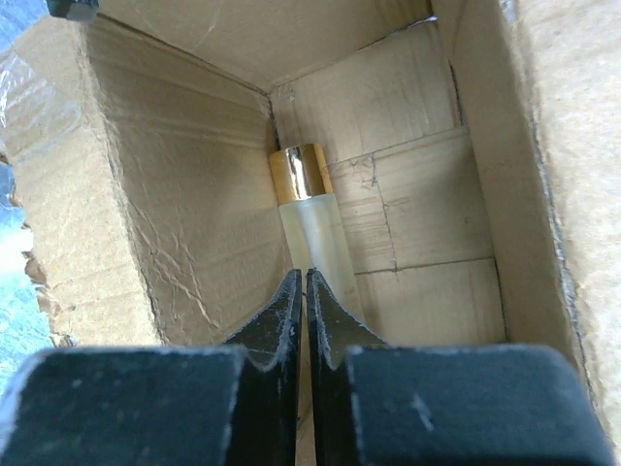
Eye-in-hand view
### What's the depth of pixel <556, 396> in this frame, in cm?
Approximately 3.2cm.

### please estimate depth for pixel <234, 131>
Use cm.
Looks like 24.8cm.

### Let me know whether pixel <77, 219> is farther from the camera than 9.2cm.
Yes.

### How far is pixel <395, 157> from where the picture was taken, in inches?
Depth: 11.1in.

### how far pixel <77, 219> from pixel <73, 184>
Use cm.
approx 1.6cm

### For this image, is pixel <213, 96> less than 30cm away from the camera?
Yes.

